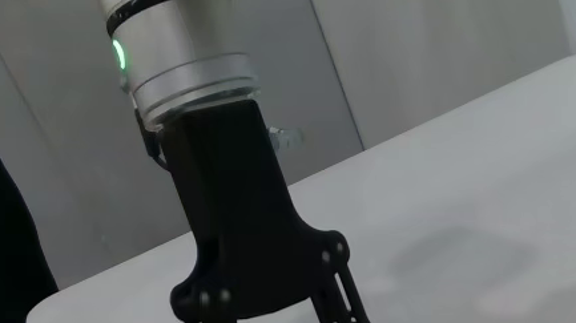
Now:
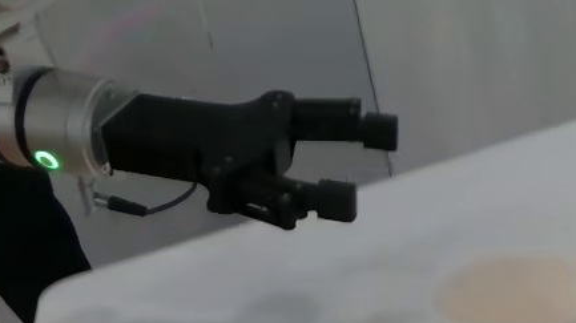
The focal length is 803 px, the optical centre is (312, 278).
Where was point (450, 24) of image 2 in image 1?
out of view
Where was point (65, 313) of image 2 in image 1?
out of view
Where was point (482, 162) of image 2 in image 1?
[440, 128]
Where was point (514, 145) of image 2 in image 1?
[470, 107]
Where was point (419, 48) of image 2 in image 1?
[374, 15]
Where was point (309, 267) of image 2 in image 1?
hidden
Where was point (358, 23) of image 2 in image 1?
out of view
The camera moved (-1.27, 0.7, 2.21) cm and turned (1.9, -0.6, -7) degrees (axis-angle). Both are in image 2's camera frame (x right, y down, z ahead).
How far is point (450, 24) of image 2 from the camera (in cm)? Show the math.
Same point in image 1: out of view, so can't triangulate
Depth ≈ 149.1 cm
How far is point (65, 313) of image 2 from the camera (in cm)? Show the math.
Same point in image 1: out of view, so can't triangulate
Depth ≈ 66.5 cm
